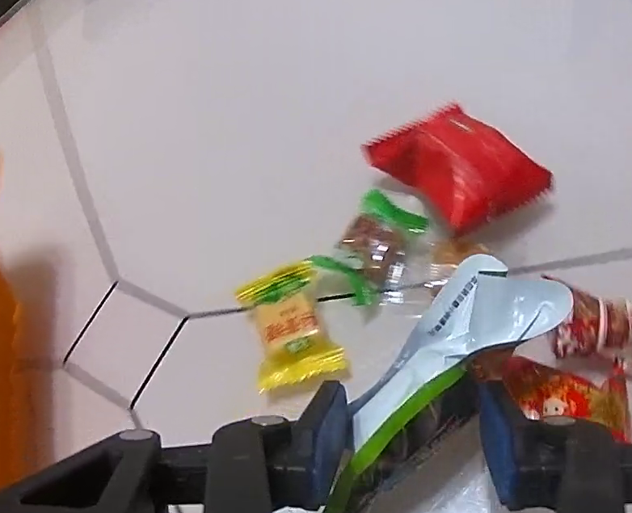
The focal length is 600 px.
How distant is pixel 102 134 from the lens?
33.2 cm

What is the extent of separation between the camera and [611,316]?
0.19 m

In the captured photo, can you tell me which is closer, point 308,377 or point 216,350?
point 308,377

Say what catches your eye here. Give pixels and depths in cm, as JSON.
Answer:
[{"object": "bigger red packet", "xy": [460, 174], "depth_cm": 21.4}, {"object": "green-wrapped candy", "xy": [383, 238], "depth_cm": 22.3}, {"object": "yellow candy", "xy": [290, 331], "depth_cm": 21.4}, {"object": "green-and-silver packet", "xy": [431, 376], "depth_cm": 14.4}]

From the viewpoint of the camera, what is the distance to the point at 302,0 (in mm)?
367

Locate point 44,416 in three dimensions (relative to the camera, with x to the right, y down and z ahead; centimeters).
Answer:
(-11.8, 6.7, 23.4)

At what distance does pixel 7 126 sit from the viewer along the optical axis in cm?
36.9

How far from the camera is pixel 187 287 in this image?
254 millimetres

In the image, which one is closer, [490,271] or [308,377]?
[490,271]

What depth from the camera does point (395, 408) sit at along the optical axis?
0.14 metres

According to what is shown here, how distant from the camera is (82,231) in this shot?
28.9cm

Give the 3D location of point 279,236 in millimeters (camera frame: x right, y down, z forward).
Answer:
(-16, -9, 258)

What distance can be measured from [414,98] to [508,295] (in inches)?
6.50

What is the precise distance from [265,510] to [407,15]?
316 mm

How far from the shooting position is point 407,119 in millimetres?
282

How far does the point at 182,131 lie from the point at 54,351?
133 millimetres

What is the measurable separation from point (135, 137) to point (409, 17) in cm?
17.1

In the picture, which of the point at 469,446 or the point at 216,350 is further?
the point at 216,350
